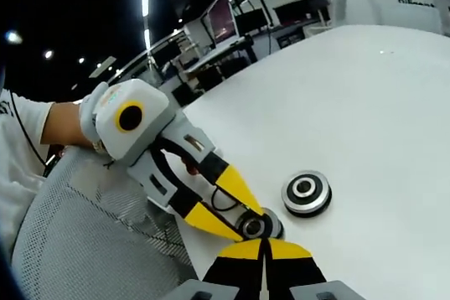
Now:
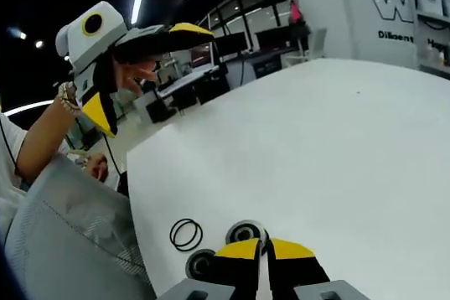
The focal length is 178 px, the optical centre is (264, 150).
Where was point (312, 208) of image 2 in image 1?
[368, 156]
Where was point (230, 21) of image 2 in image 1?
[245, 0]
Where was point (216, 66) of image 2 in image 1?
[242, 37]
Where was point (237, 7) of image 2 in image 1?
out of view
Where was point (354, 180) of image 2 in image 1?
[404, 129]
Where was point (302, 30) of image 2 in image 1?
[321, 1]
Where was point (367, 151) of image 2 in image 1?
[411, 102]
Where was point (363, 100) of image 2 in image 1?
[396, 59]
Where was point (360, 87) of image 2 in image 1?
[391, 48]
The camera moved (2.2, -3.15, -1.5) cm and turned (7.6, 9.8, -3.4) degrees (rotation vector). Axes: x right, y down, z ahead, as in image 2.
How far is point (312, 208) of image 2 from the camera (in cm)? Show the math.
In image 1: (368, 156)
Lens distortion: too large to triangulate
Depth by eye ≈ 19.0 cm
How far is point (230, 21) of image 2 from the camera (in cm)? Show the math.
In image 1: (245, 0)
Lens distortion: too large to triangulate
Depth by eye ≈ 348.3 cm
